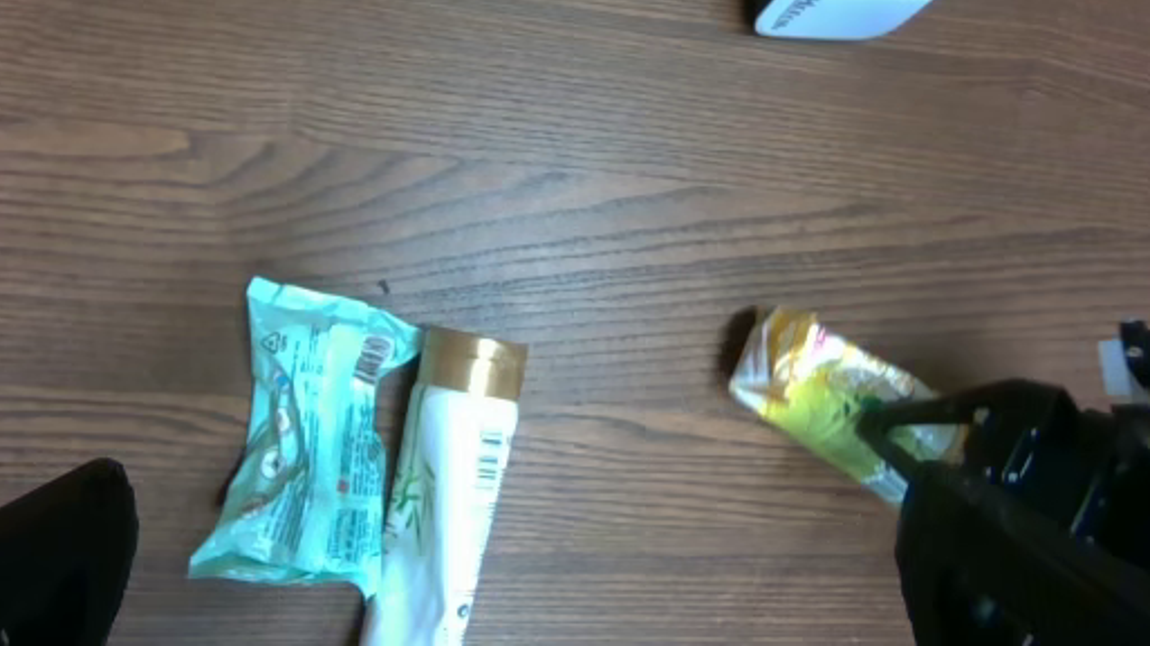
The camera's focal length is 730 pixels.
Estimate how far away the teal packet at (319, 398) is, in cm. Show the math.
Real size ≈ 12.3 cm
Endpoints: (281, 582), (341, 299)
Size in pixels = √((341 - 281)² + (582 - 299)²) = 289 px
Depth = focal length · real size / size in pixels = 730 · 12.3 / 289 = 31.1 cm
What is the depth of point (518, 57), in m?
0.38
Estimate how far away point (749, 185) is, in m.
0.40
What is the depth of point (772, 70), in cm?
40.9
